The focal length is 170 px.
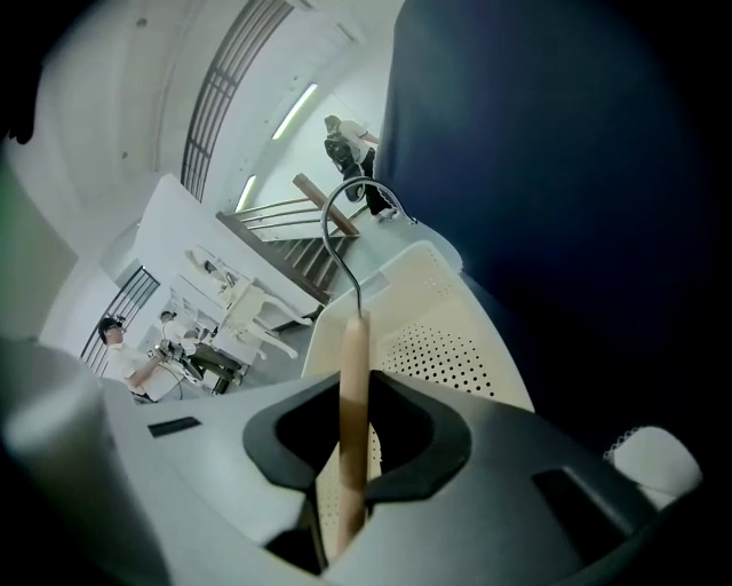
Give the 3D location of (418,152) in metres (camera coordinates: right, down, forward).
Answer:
(0.060, -0.154, 0.162)

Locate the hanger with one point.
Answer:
[356,379]

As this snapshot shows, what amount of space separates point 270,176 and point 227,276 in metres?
3.167

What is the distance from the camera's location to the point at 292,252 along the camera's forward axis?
268.8 centimetres

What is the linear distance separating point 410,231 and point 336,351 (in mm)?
1575

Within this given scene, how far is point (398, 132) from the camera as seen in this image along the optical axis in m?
0.164

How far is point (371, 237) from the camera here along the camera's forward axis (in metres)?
2.236

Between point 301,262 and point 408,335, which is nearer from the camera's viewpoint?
point 408,335

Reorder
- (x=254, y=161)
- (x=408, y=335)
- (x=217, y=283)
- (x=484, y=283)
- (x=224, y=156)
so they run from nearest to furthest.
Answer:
1. (x=484, y=283)
2. (x=408, y=335)
3. (x=217, y=283)
4. (x=224, y=156)
5. (x=254, y=161)

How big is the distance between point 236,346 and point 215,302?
2.763 ft

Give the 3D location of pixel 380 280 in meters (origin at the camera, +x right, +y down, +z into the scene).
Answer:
(0.025, -0.012, 0.277)

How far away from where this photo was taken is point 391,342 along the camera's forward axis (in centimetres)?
33.9

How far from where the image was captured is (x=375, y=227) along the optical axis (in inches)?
93.10

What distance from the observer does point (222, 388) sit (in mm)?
2815

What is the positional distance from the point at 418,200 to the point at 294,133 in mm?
4006

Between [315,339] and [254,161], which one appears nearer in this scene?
[315,339]

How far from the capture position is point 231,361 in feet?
8.265

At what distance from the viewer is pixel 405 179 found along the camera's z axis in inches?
8.17
